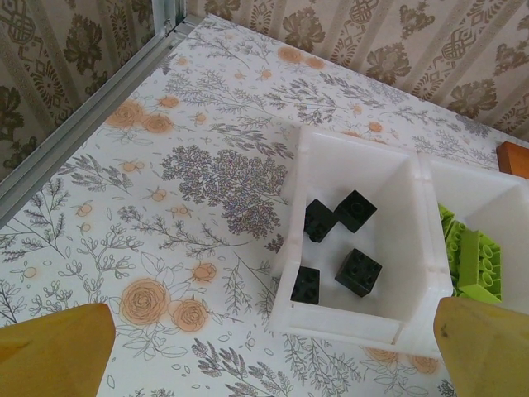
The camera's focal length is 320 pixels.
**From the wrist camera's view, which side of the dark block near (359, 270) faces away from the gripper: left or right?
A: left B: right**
B

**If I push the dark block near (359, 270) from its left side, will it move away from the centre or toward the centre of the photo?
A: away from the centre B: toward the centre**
A

